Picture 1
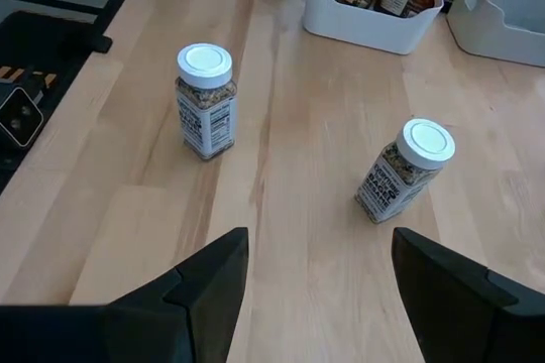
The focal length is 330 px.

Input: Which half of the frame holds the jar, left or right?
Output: right
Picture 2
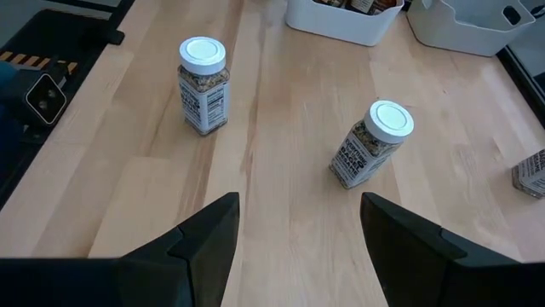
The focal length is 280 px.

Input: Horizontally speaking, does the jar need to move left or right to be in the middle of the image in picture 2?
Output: left
